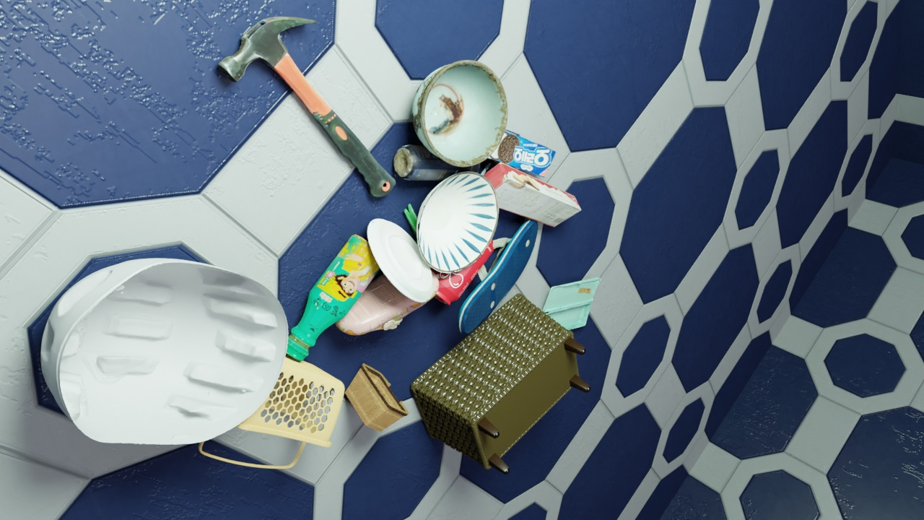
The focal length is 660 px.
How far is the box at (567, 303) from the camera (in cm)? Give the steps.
Opposite edges: (584, 279), (568, 330)
Physical size ≈ 12.6 cm
Apparent size = sqrt((584 - 568)^2 + (330 - 279)^2) = 53 px
Depth = focal length * physical size / apparent size = 660 * 12.6 / 53 = 156.9 cm
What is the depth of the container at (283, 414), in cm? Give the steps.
Opposite edges: (234, 465), (327, 372)
Physical size ≈ 19.7 cm
Apparent size = sqrt((327 - 234)^2 + (465 - 372)^2) = 132 px
Depth = focal length * physical size / apparent size = 660 * 19.7 / 132 = 98.5 cm
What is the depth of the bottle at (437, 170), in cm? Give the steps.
Opposite edges: (392, 162), (478, 164)
Physical size ≈ 14.2 cm
Apparent size = sqrt((478 - 392)^2 + (164 - 162)^2) = 86 px
Depth = focal length * physical size / apparent size = 660 * 14.2 / 86 = 109.0 cm
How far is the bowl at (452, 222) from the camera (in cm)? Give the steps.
Opposite edges: (457, 173), (457, 272)
Physical size ≈ 16.8 cm
Apparent size = 272 - 173 = 99 px
Depth = focal length * physical size / apparent size = 660 * 16.8 / 99 = 112.0 cm
